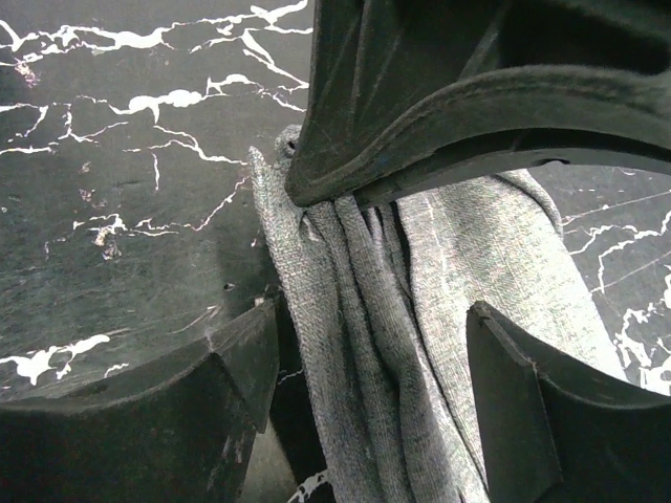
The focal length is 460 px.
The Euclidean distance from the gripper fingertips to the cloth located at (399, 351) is 16 mm.
